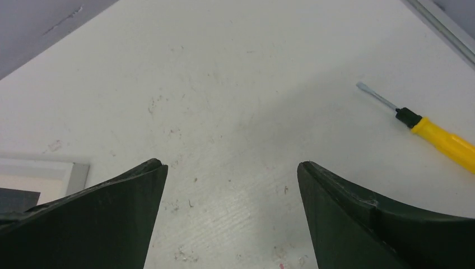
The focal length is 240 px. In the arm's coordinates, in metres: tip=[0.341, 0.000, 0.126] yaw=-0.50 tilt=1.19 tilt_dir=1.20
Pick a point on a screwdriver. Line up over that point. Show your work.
Screwdriver: at (451, 145)
Going straight down, the gripper lands at: (267, 183)
Gap right in the image ~ 0.169 m
Gap up in the image ~ 0.028 m
Image right, in the arm's axes = (cos(yaw), sin(yaw)) = (cos(-0.50), sin(-0.50)) = (0.878, -0.479)
Image up, in the arm's axes = (-sin(yaw), cos(yaw)) = (0.479, 0.878)
Move = gap right * image right + gap up * image up = 0.169 * (0.878, -0.479) + 0.028 * (0.479, 0.878) = (0.162, -0.056) m
Target = tip + move = (0.341, 0.000) + (0.162, -0.056) = (0.503, -0.056) m
Length of the move = sqrt(0.162**2 + (-0.056)**2) = 0.171 m
Lined up before moving (within 0.02 m)? 0.171 >= 0.02, so no
